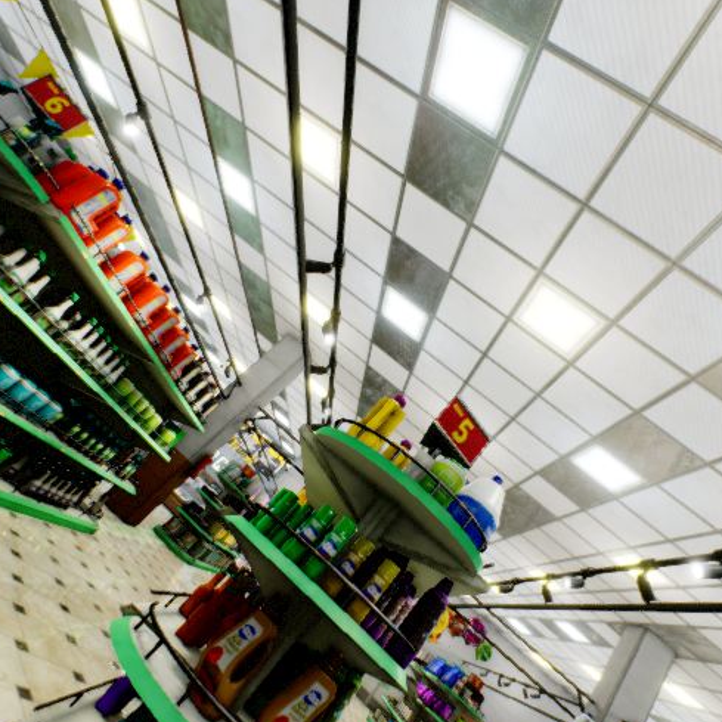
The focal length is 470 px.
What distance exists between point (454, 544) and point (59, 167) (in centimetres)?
372

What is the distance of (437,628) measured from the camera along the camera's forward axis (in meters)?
8.61

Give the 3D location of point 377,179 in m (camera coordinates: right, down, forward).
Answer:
(0.20, -2.08, 5.60)

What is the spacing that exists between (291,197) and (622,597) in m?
9.04

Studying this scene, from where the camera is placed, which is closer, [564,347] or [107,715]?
[107,715]

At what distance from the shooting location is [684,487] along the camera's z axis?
5399mm

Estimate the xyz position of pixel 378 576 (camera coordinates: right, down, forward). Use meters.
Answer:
(0.08, 0.96, 2.03)

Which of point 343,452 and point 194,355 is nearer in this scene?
point 343,452

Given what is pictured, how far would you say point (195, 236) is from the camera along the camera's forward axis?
1086cm

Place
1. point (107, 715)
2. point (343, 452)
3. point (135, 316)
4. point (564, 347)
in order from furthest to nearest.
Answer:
point (564, 347) > point (135, 316) > point (107, 715) > point (343, 452)

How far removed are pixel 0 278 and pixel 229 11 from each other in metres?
4.09

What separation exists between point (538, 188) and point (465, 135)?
2.71ft

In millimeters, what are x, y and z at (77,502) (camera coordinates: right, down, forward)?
(-3617, 1830, 6088)

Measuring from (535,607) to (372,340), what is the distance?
4802mm

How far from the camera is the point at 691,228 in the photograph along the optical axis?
3.56m

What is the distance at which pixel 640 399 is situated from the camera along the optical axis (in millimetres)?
4994

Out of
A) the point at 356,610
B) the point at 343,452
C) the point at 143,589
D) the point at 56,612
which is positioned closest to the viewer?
the point at 356,610

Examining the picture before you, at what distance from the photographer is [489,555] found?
1193 centimetres

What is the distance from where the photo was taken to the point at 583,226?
164 inches

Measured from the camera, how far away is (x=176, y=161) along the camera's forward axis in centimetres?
894

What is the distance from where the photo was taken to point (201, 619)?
7.61 ft

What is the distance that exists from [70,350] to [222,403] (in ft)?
19.7

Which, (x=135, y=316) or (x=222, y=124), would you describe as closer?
(x=135, y=316)
